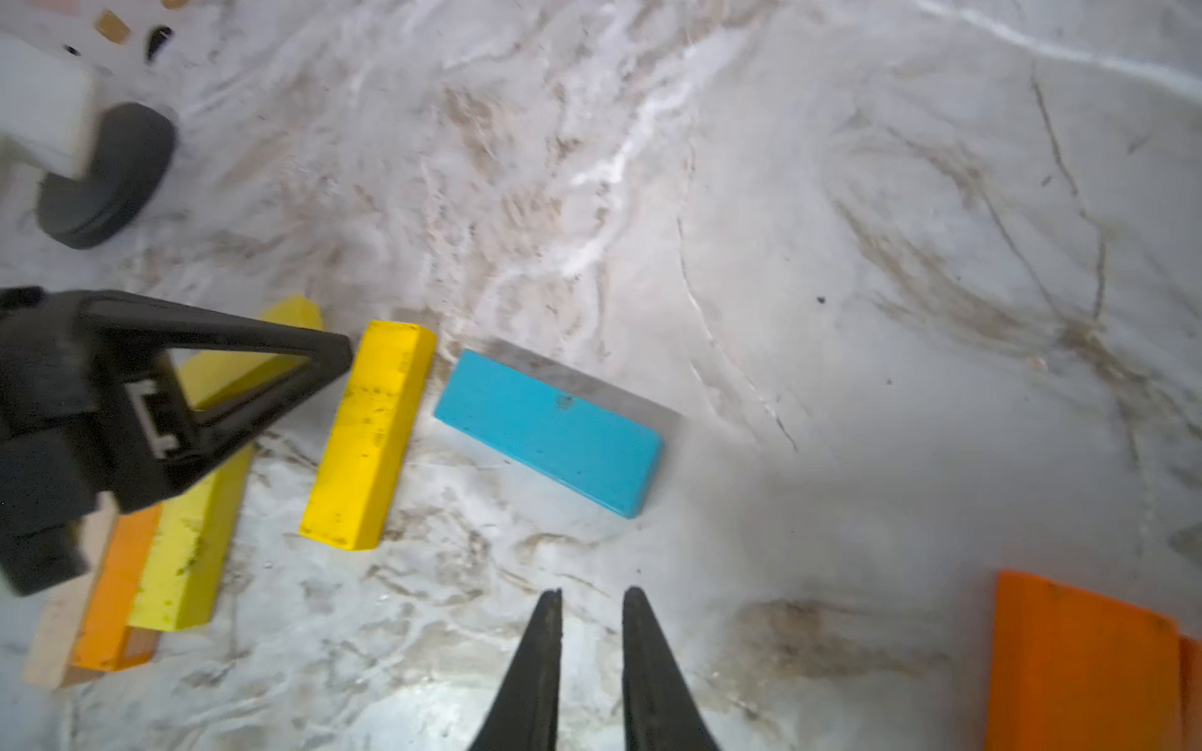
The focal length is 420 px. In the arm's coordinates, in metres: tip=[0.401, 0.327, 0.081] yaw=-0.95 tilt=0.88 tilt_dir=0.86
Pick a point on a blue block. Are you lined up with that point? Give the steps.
Blue block: pixel (570, 439)
Spot straight below the gripper: (639, 594)
Gap right in the picture ≈ -0.020 m
Gap up in the picture ≈ 0.048 m
Picture right, in the arm's axes = (cos(yaw), sin(yaw)) = (cos(-0.95), sin(-0.95)) = (0.582, -0.813)
Picture up, in the arm's axes = (-sin(yaw), cos(yaw)) = (0.813, 0.582)
Move = gap right * picture right + gap up * picture up = -0.020 * (0.582, -0.813) + 0.048 * (0.813, 0.582) = (0.027, 0.044) m
New position = tip + move = (0.401, 0.327) + (0.027, 0.044) = (0.428, 0.371) m
Length of the move = sqrt(0.027^2 + 0.044^2) = 0.052 m
Lined up (within 0.02 m)? 0.052 >= 0.02, so no
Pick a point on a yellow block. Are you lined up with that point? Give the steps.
Yellow block: pixel (377, 410)
Spot straight below the gripper: (639, 594)
Gap right in the picture ≈ -0.105 m
Gap up in the picture ≈ 0.064 m
Picture right, in the arm's axes = (cos(yaw), sin(yaw)) = (cos(-0.95), sin(-0.95)) = (0.582, -0.813)
Picture up, in the arm's axes = (-sin(yaw), cos(yaw)) = (0.813, 0.582)
Move = gap right * picture right + gap up * picture up = -0.105 * (0.582, -0.813) + 0.064 * (0.813, 0.582) = (-0.009, 0.123) m
New position = tip + move = (0.401, 0.327) + (-0.009, 0.123) = (0.392, 0.450) m
Length of the move = sqrt((-0.009)^2 + 0.123^2) = 0.123 m
Lined up (within 0.02 m)? 0.123 >= 0.02, so no
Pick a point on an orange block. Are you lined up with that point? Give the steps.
Orange block: pixel (114, 645)
Spot straight below the gripper: (639, 594)
Gap right in the picture ≈ -0.226 m
Gap up in the picture ≈ -0.023 m
Picture right, in the arm's axes = (cos(yaw), sin(yaw)) = (cos(-0.95), sin(-0.95)) = (0.582, -0.813)
Picture up, in the arm's axes = (-sin(yaw), cos(yaw)) = (0.813, 0.582)
Move = gap right * picture right + gap up * picture up = -0.226 * (0.582, -0.813) + (-0.023) * (0.813, 0.582) = (-0.150, 0.170) m
New position = tip + move = (0.401, 0.327) + (-0.150, 0.170) = (0.251, 0.497) m
Length of the move = sqrt((-0.150)^2 + 0.170^2) = 0.227 m
Lined up (within 0.02 m)? 0.227 >= 0.02, so no
